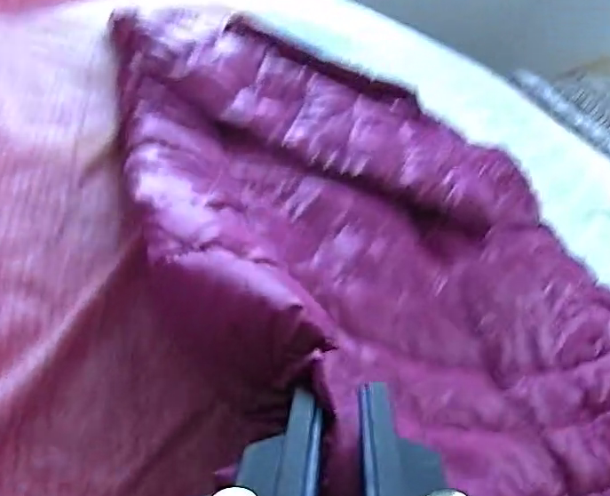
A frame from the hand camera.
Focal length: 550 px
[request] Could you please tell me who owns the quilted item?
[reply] Sorry, I can't tell from the photo.
[request] What's the camera's distance to the lifted magenta jacket at <447, 261>?
[reply] 13.7 in.
[request] How much distance lies between the point at <223, 314> and the lifted magenta jacket at <447, 261>, point to point?
[reply] 9.2 in.
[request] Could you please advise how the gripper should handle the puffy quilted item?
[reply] Pinch a fold of the fabric gently and lift it slowly so that it doesn't snag or tear.
[request] How far does the camera sit from the point at <384, 89>?
[reply] 19.4 in.
[request] How far does the point at <120, 100> lie from the point of view of this shot?
[reply] 12.9 in.
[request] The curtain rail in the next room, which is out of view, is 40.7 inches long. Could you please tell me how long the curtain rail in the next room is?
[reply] It is 40.7 inches long.
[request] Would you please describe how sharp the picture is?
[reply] The picture is rather soft, with noticeable blur across much of it.
